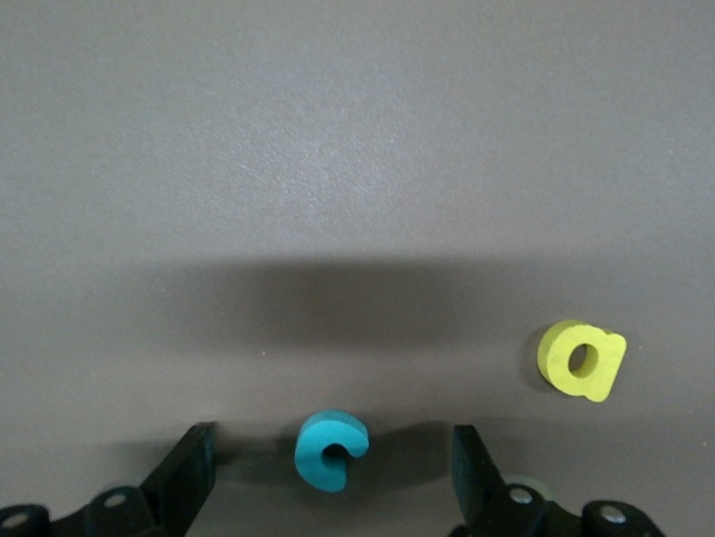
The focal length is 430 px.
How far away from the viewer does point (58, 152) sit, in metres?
0.136 metres

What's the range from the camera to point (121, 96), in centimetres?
13.5 centimetres

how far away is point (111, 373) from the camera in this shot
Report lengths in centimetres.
14.3 centimetres

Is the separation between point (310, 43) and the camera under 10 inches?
Yes

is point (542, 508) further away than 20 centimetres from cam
No

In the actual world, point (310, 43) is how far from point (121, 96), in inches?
2.4 inches

